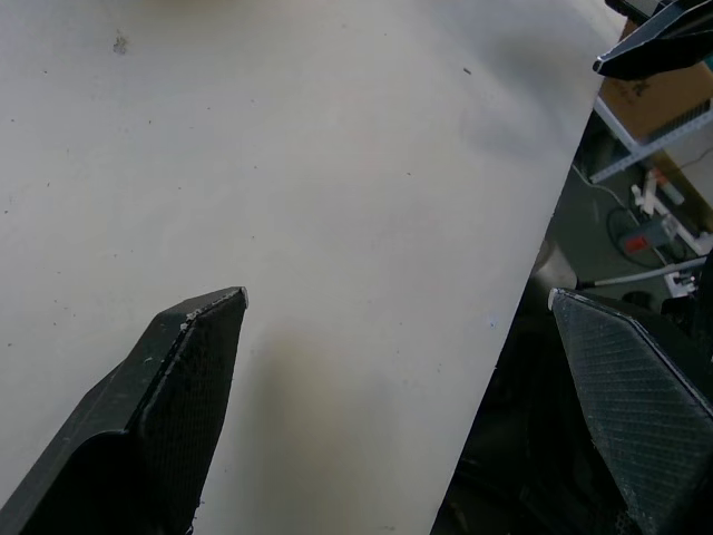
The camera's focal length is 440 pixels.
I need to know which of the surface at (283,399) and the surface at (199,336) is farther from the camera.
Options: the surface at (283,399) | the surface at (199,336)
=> the surface at (283,399)
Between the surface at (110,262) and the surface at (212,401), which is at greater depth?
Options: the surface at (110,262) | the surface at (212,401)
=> the surface at (110,262)
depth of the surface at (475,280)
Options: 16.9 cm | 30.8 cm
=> 16.9 cm
